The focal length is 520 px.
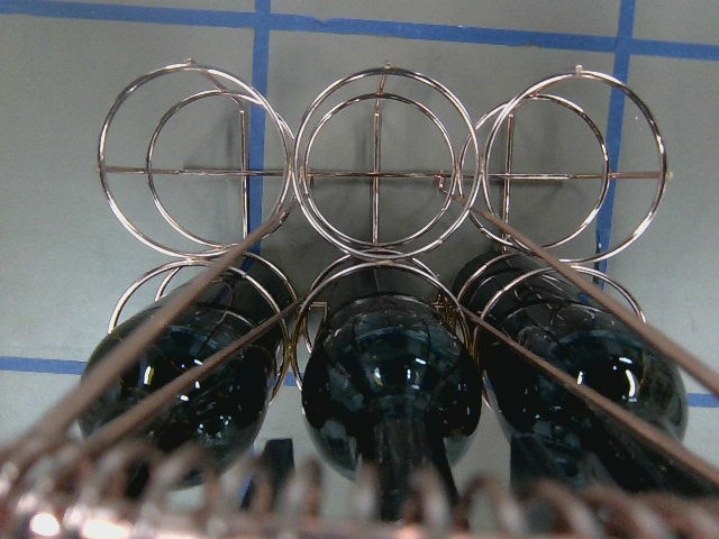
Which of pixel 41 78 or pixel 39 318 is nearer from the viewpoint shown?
pixel 41 78

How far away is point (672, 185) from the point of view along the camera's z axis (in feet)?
1.141

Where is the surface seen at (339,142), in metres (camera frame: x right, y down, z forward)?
(-0.017, -0.082, 0.342)

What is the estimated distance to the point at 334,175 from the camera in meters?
0.344

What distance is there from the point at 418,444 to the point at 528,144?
249mm

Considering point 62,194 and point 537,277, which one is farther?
point 62,194

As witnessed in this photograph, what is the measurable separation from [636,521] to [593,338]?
0.328ft

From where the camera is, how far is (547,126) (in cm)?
34.1

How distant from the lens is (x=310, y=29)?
332 millimetres

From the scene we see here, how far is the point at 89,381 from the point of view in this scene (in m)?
0.190

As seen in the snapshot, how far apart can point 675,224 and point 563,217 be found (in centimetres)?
7.8

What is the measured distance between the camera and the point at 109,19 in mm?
329

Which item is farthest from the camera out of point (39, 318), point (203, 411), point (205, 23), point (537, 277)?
point (39, 318)

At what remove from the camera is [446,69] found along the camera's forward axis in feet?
1.102

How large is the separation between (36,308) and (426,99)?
0.299m

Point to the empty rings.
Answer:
(383, 168)

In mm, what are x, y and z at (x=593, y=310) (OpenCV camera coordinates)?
(92, 18, 211)

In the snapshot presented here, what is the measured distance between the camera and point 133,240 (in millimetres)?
349
